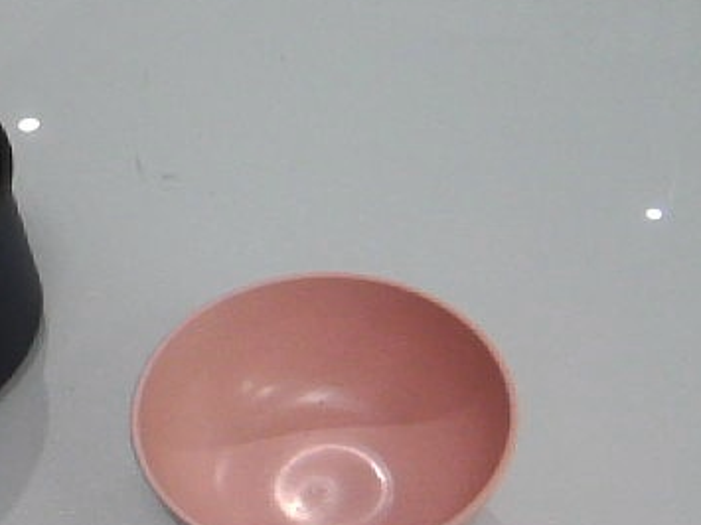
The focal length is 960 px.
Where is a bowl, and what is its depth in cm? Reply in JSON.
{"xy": [324, 417], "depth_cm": 40.6}
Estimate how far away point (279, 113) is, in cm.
58.8
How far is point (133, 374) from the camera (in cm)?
44.7
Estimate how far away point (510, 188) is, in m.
0.52
